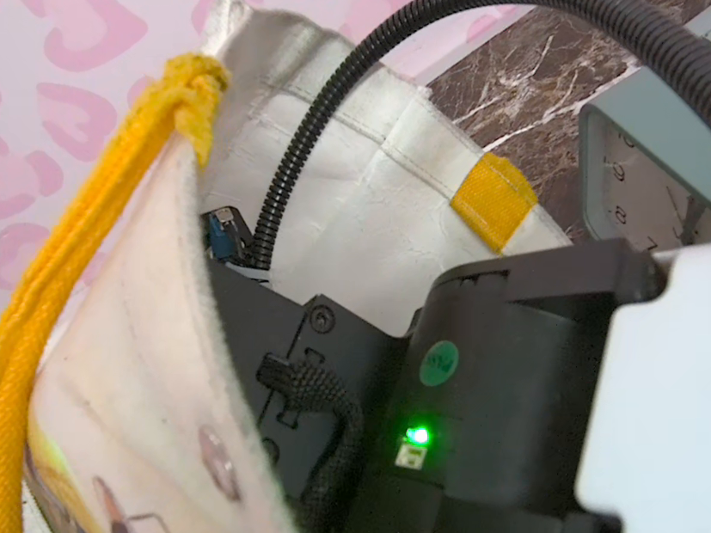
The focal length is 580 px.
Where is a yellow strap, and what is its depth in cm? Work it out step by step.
Pixel: (493, 201)
Edge pixels: (472, 229), (517, 169)
Size in the image = sqrt((517 - 472)**2 + (229 - 169)**2) = 75 px
Physical size ~ 2.5 cm
Depth = focal length * physical size / size in the image = 580 * 2.5 / 75 = 19.3 cm
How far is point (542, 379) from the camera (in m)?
0.108
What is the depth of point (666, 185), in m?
0.274
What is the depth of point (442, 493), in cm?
10.9
